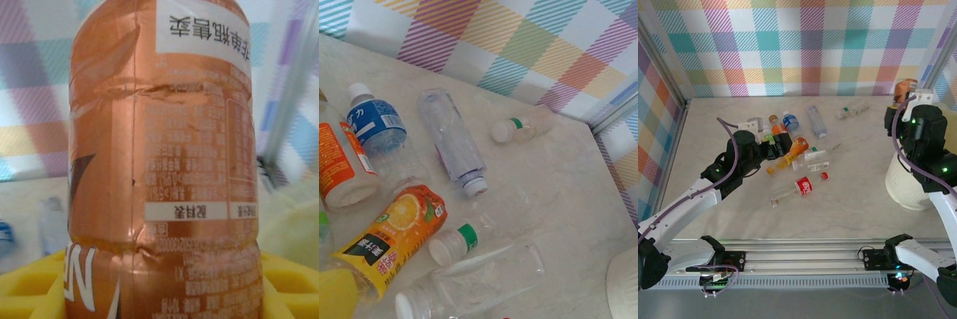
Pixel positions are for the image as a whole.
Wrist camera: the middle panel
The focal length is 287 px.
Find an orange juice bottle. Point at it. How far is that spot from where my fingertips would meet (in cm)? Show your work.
Where the fingertips would meet: at (498, 283), depth ≈ 9.3 cm
Orange juice bottle: at (391, 233), depth ≈ 28.5 cm
Forward = object depth - fingertip depth = 28.5 - 9.3 = 19.2 cm
Right of the fingertips ≈ -10.5 cm
Down from the fingertips ≈ 2.2 cm
Straight-line distance = sqrt(forward^2 + right^2 + down^2) = sqrt(19.2^2 + (-10.5)^2 + 2.2^2) = 22.0 cm
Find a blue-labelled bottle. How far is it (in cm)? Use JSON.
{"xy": [376, 127], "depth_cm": 33.9}
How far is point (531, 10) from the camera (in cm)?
50.3
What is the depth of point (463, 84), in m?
0.58
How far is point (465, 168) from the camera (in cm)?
41.1
